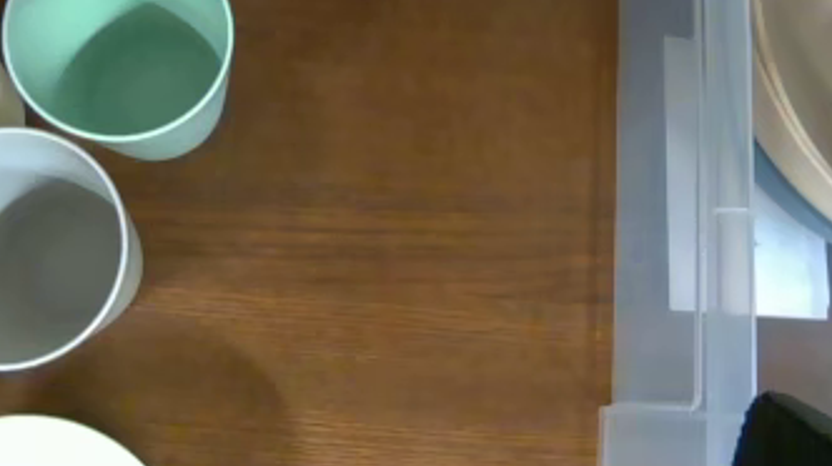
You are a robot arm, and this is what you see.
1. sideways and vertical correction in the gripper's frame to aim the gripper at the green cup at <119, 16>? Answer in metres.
left 0.099 m, down 0.024 m
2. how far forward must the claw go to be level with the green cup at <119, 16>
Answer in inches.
10.1 in
